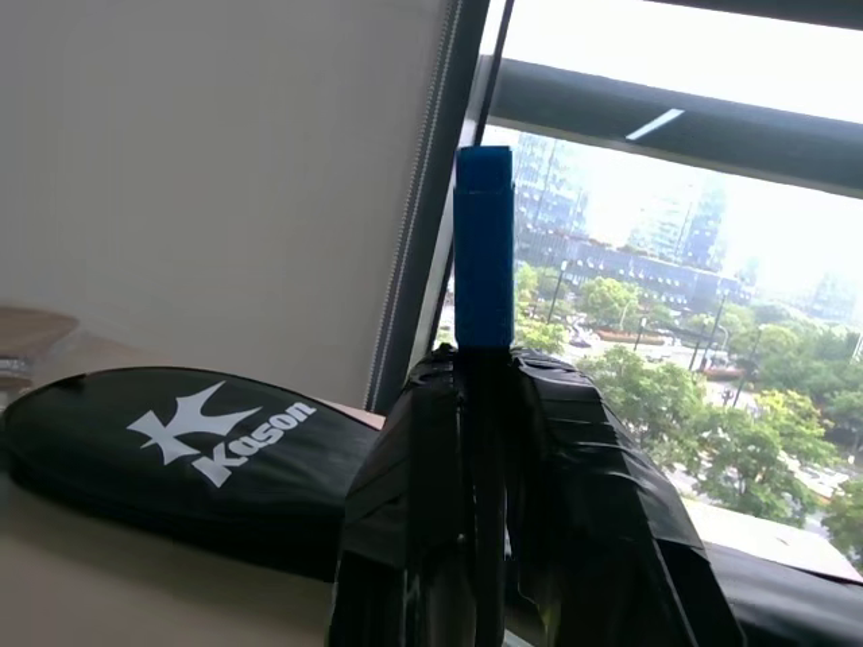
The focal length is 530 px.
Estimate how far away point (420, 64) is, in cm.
72.2
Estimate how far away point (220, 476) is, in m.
0.310
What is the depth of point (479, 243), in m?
0.091
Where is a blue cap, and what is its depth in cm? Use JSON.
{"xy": [484, 248], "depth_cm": 9.1}
